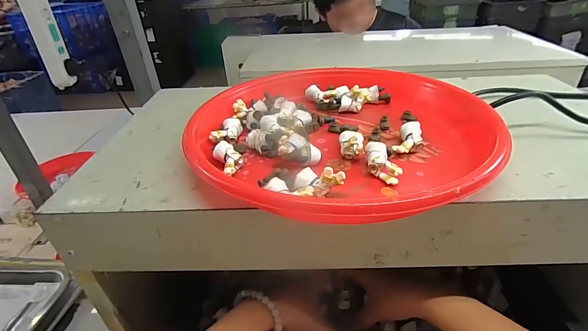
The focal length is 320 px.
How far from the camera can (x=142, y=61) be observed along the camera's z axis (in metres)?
0.486

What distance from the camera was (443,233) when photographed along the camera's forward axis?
0.270 meters

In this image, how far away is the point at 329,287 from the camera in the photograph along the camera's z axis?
435mm

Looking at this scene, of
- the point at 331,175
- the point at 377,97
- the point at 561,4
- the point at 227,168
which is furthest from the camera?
the point at 561,4

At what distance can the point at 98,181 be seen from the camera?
30.1cm

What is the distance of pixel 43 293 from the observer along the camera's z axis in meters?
0.515

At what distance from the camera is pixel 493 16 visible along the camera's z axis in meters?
2.203

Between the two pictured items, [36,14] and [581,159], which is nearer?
[581,159]

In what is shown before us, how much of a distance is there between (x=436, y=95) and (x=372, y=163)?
0.557 feet

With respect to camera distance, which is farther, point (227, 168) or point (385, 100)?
point (385, 100)

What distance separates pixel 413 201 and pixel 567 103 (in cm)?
33.4

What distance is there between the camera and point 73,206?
270 mm

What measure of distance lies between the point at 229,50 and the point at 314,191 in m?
0.631

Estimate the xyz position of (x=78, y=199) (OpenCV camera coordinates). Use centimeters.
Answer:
(-18.5, 2.9, 27.7)

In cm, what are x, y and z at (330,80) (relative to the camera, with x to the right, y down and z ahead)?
(4.9, -11.3, 42.8)

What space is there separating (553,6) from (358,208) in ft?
9.011

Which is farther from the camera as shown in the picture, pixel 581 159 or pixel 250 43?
pixel 250 43

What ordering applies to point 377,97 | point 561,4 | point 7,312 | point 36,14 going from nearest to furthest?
point 377,97 < point 7,312 < point 36,14 < point 561,4

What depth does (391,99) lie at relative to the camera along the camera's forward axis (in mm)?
412

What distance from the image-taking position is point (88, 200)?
276mm

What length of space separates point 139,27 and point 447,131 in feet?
1.453

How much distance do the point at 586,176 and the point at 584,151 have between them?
4.9 centimetres

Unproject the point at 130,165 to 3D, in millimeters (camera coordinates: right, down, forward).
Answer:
(-162, 0, 322)
